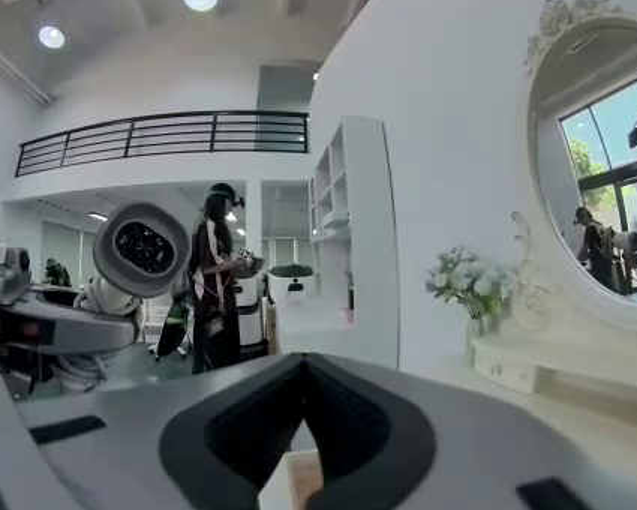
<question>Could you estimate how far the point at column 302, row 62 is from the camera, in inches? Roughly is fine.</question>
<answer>137in</answer>
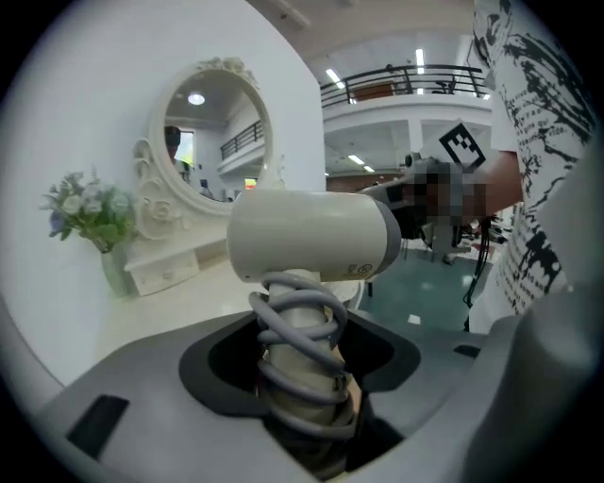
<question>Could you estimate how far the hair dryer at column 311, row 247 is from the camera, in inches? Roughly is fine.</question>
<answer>3in</answer>
